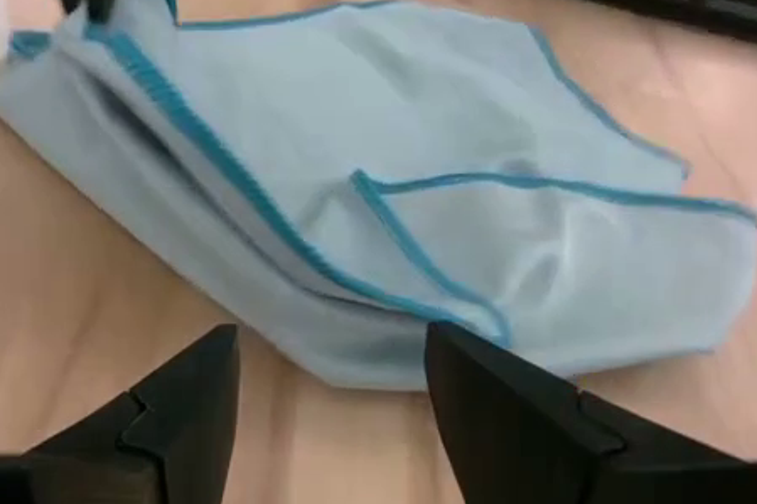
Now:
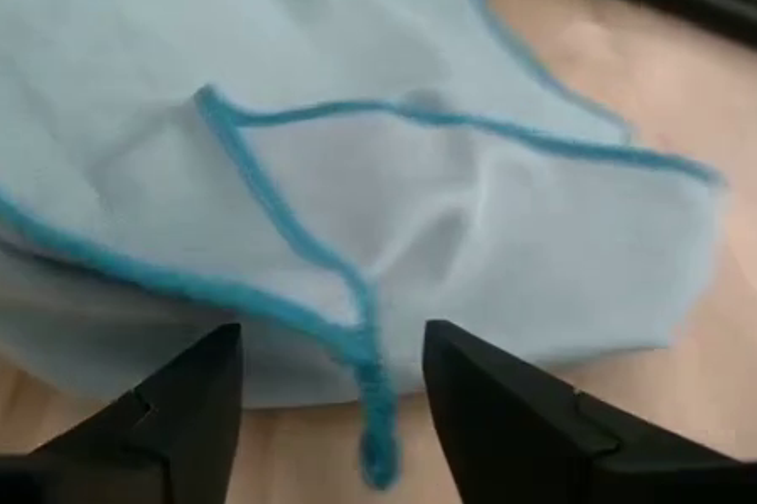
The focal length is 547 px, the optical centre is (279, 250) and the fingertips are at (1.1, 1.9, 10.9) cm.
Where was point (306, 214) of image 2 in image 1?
[442, 262]
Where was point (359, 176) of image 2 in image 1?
[474, 231]
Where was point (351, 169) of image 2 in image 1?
[467, 226]
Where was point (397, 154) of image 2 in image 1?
[501, 211]
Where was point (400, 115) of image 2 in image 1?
[498, 178]
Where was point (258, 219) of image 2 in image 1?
[407, 268]
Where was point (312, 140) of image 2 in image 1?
[438, 203]
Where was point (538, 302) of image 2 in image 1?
[612, 318]
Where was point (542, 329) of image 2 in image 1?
[621, 337]
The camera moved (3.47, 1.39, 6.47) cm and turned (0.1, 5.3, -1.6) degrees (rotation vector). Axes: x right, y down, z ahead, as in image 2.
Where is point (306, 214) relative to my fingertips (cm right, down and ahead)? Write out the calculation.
In image 1: (442, 262)
Lens distortion: small
Corrected for the turn = (442, 262) rotated by (-0.1, -5.3, 1.6) degrees = (388, 266)
Parallax in x = 388 - 306 = 82 px
Pixels from centre = 388 - 279 = 109 px
Depth = (focal length * move right - pixels from centre * move ahead) / parallax = (547 * 3.47 - 109 * 6.47) / 82 = (1898.09 - 705.23) / 82 = 1192.86 / 82 = 14.5 cm
Right of the camera = (x - centre x) * depth / focal length = (306 - 279) * 14.5 / 547 = 0.7 cm
Down from the camera = (y - centre y) * depth / focal length = (214 - 250) * 14.5 / 547 = -1.0 cm
Offset = (right, down, depth) - fingertips = (0.7, -1.0, 14.5) - (1.1, 1.9, 10.9) = (-0.4, -2.9, 3.6) cm
Is that point where the fingertips would close? no
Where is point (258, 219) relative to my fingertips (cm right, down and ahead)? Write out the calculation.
In image 1: (407, 268)
Lens distortion: small
Corrected for the turn = (407, 268) rotated by (-0.1, -5.3, 1.6) degrees = (354, 271)
Parallax in x = 354 - 258 = 96 px
Pixels from centre = 354 - 279 = 75 px
Depth = (focal length * move right - pixels from centre * move ahead) / parallax = (547 * 3.47 - 75 * 6.47) / 96 = (1898.09 - 485.25) / 96 = 1412.84 / 96 = 14.7 cm
Right of the camera = (x - centre x) * depth / focal length = (258 - 279) * 14.7 / 547 = -0.6 cm
Down from the camera = (y - centre y) * depth / focal length = (219 - 250) * 14.7 / 547 = -0.8 cm
Offset = (right, down, depth) - fingertips = (-0.6, -0.8, 14.7) - (1.1, 1.9, 10.9) = (-1.7, -2.7, 3.8) cm
Is that point where the fingertips would close? no
